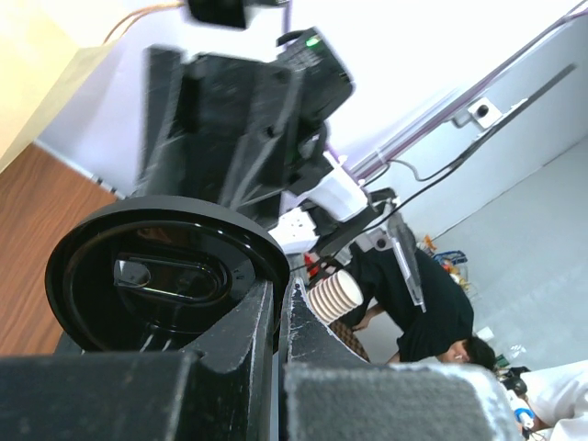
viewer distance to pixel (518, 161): 2.864 meters.
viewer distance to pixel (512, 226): 2.780 meters.
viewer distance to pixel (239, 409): 0.052 meters.
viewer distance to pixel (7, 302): 0.418 meters.
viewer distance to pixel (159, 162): 0.195 meters.
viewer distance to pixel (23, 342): 0.405 meters.
